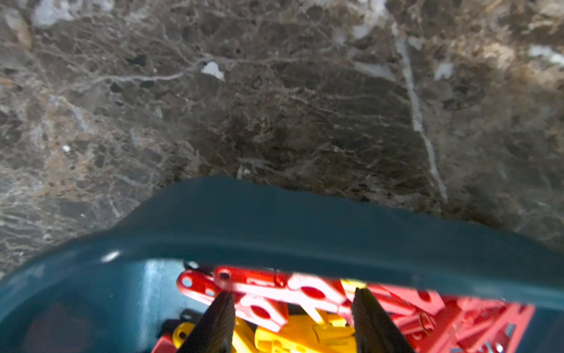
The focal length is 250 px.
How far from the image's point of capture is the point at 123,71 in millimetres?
99

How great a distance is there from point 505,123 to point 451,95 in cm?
3.3

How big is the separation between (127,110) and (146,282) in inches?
3.10

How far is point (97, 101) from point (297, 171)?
8.8 cm

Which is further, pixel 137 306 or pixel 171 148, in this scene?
pixel 137 306

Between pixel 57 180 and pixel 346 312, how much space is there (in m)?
0.144

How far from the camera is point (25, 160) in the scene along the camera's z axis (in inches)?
4.29

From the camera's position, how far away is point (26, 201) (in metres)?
0.115

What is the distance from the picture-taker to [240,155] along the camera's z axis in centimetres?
11.4

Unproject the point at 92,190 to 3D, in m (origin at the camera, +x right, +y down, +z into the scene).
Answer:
(-0.085, 0.005, 0.115)

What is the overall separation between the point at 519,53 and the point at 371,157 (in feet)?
0.258

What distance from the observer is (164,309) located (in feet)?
0.443

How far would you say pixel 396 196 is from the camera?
12.6 centimetres

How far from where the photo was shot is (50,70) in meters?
0.098

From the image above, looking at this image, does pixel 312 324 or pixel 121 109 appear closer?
pixel 121 109

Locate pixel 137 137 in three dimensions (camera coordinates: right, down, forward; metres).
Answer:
(-0.062, -0.016, 0.108)

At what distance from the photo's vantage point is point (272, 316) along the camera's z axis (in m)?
0.125

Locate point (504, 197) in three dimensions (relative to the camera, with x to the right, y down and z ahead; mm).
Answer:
(120, 10, 130)

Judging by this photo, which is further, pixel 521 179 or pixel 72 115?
pixel 521 179

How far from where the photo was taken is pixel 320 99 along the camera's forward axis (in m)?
0.107

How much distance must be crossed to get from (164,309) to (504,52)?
7.91 inches
